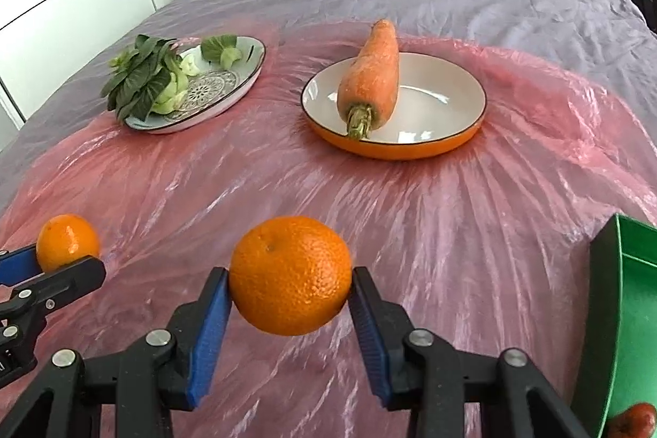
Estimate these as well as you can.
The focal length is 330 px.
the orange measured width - 4 centimeters
